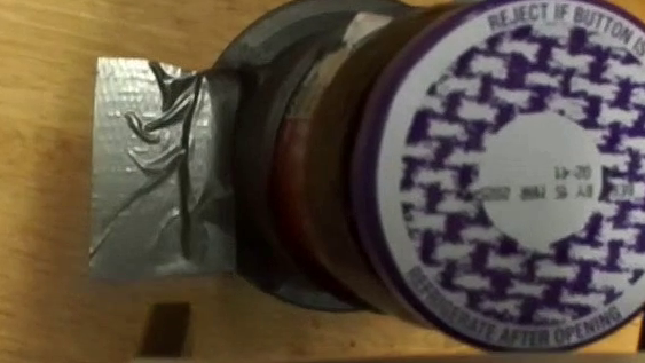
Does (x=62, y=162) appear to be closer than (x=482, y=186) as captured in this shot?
No

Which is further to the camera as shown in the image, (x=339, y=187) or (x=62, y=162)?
(x=62, y=162)

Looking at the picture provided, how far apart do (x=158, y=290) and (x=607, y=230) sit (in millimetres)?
159

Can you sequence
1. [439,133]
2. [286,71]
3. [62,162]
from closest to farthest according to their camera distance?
[439,133] → [286,71] → [62,162]

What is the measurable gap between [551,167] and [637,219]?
19mm

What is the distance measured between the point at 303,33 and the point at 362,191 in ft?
0.437

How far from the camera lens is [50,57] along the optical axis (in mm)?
257

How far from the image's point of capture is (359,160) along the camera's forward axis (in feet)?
0.479

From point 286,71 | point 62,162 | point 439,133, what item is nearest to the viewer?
point 439,133

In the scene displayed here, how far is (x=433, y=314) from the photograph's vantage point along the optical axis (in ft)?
0.480

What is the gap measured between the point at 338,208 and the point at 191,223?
119 millimetres

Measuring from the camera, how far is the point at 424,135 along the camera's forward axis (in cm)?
14.4

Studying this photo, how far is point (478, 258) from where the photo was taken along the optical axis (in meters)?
0.148

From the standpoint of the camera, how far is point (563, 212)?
0.152 metres

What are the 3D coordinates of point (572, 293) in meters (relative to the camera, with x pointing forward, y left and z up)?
(0.153, -0.044, -0.020)

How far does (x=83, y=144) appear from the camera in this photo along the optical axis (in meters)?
0.261

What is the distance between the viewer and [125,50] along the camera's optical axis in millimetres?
263

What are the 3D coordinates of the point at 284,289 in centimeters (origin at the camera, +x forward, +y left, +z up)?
(27.3, 1.3, -3.5)

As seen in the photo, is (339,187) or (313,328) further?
(313,328)

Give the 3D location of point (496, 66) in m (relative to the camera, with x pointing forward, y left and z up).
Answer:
(0.146, -0.029, 0.019)

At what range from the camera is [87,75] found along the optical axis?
26.0cm

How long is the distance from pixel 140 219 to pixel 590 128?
0.517ft
